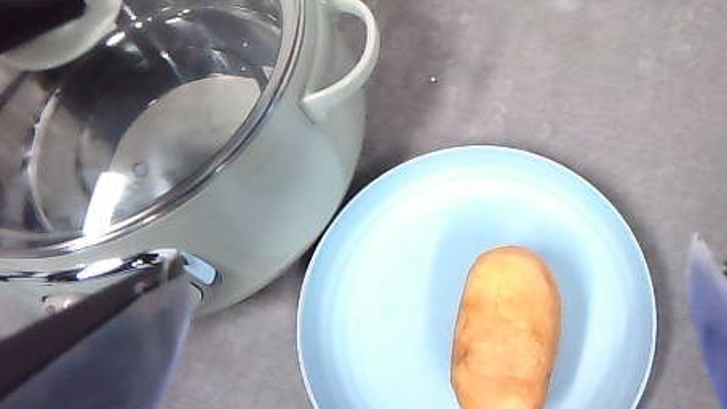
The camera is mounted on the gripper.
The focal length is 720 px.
how far to the lid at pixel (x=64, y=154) from the fingertips
Approximately 43 cm
How far are you from the plate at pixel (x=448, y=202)? Measure from the fingertips.
Approximately 32 cm
